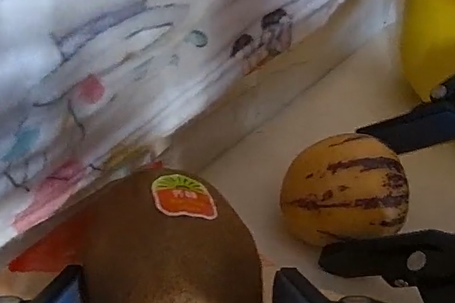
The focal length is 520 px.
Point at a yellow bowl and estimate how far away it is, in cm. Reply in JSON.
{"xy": [441, 19], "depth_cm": 27.7}
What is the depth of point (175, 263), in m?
0.13
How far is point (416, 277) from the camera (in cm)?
15.0
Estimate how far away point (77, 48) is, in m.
0.09
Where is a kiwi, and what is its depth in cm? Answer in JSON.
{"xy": [170, 258], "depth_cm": 13.1}
